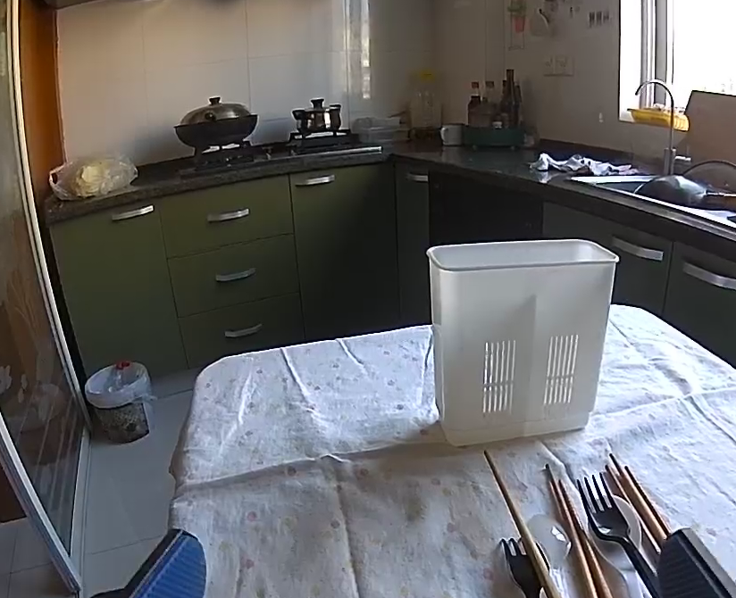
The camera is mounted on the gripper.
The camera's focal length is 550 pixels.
nearer the camera? the surface at (418,203) or the surface at (366,102)
the surface at (418,203)
Of the surface at (65,367) and the surface at (288,111), which one is farther from the camera?
the surface at (288,111)
Identify the one closer to the camera: the surface at (531,91) or the surface at (662,454).
the surface at (662,454)
So how far away from us is the surface at (497,328) in this picture? Roughly is fine.
0.4 metres
